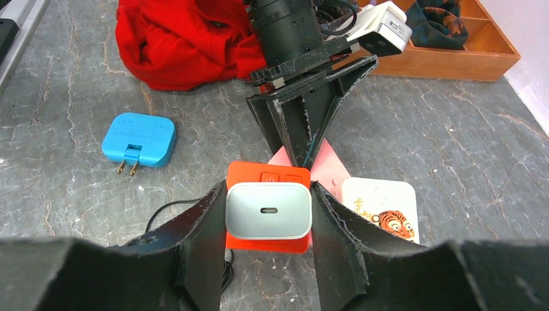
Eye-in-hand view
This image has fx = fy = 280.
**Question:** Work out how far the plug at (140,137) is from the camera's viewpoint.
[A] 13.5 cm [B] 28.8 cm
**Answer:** B

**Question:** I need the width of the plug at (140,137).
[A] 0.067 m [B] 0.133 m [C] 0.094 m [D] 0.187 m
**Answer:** A

